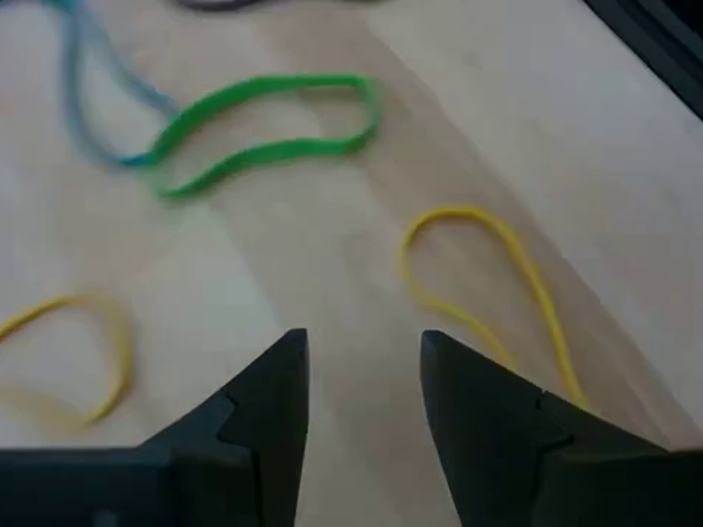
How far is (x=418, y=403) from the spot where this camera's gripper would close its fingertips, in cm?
2.7

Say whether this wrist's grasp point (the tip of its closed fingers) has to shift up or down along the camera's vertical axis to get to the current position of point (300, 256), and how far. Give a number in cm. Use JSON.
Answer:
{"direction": "up", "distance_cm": 2.2}

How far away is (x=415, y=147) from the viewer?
0.482 ft

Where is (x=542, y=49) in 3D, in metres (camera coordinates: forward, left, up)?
(0.157, -0.062, 0.069)

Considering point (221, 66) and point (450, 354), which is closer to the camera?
point (450, 354)

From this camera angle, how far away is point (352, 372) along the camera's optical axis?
0.421 ft

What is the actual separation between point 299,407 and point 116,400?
70mm

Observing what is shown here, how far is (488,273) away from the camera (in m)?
0.136

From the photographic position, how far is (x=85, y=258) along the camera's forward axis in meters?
0.137

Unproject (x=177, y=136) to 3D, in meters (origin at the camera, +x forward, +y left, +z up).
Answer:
(0.148, 0.055, 0.040)

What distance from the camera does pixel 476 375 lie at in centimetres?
8.2

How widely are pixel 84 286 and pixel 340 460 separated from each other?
0.089m

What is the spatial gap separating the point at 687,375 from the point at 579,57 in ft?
0.330

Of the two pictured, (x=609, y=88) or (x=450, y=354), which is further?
(x=609, y=88)

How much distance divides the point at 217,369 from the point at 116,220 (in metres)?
0.056

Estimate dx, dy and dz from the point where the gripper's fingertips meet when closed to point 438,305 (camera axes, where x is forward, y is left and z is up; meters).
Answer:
(0.024, -0.020, 0.008)

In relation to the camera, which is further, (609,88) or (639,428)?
(609,88)

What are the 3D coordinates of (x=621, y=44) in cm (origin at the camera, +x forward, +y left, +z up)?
(15.7, -8.7, 7.1)

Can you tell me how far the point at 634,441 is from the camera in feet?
0.203

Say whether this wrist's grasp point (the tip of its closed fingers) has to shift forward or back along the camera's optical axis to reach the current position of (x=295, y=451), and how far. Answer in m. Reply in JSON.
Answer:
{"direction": "back", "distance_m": 0.027}

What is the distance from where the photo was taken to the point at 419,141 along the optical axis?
14.8 cm

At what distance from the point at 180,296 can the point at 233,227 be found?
0.025m

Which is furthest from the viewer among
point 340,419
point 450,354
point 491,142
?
point 491,142

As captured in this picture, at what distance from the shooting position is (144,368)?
5.04 inches

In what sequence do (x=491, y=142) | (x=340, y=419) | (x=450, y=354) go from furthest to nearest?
(x=491, y=142) → (x=340, y=419) → (x=450, y=354)

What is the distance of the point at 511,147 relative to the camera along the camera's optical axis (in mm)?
147

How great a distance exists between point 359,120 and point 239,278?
0.062 m
